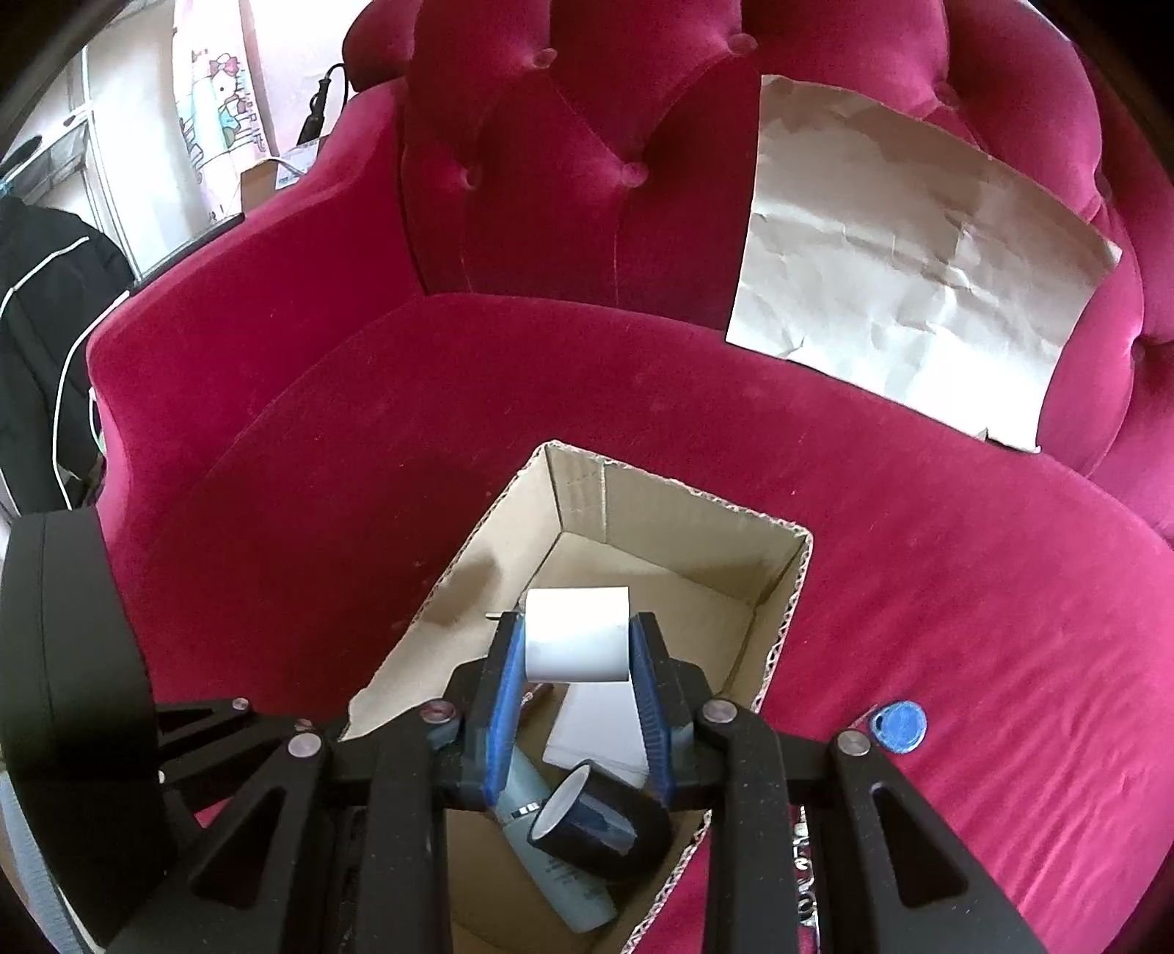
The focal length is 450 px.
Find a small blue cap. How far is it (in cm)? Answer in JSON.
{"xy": [899, 725], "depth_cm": 16.1}
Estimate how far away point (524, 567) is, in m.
0.214
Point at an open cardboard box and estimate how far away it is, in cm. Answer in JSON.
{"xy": [588, 485], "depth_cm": 20.7}
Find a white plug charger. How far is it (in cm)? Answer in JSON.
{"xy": [578, 635], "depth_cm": 11.9}
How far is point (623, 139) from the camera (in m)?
0.298
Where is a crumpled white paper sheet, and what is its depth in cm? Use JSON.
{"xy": [903, 294], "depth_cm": 25.9}
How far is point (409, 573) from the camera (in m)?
0.244
